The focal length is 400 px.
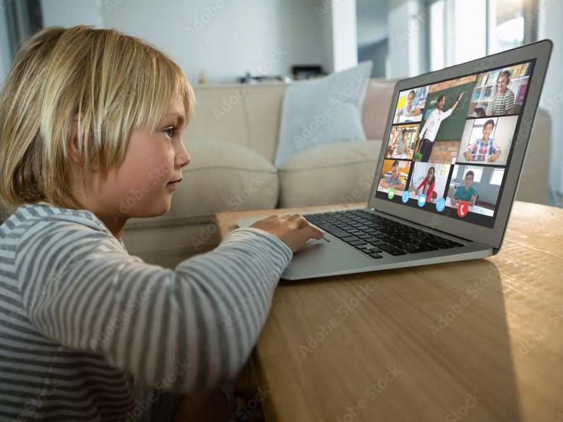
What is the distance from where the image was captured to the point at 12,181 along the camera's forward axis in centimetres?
52

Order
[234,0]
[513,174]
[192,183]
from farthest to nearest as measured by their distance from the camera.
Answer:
[234,0] → [192,183] → [513,174]

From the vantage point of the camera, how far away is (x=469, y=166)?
23.2 inches

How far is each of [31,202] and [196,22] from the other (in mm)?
5979

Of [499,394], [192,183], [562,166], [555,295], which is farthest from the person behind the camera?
[562,166]

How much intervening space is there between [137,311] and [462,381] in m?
0.24

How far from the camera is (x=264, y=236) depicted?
46cm

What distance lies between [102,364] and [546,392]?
0.45m

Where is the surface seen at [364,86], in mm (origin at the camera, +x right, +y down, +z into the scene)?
(390, -586, 1868)

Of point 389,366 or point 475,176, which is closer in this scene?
point 389,366

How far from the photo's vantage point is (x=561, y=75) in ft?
12.0

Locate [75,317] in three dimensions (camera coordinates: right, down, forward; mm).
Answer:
(-166, 86, 323)

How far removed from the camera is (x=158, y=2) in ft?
18.6

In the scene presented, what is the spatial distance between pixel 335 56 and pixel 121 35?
17.6 feet

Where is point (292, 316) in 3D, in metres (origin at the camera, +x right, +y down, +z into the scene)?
(0.01, 0.10, 0.37)

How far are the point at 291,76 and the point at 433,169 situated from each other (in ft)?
19.3

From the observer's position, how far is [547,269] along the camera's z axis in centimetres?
46

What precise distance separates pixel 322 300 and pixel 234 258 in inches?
4.0

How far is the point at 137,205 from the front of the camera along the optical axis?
57 cm

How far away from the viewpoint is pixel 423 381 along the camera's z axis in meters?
0.26

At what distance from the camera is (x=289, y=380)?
0.89ft

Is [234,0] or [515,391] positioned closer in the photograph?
[515,391]

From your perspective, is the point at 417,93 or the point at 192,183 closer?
the point at 417,93
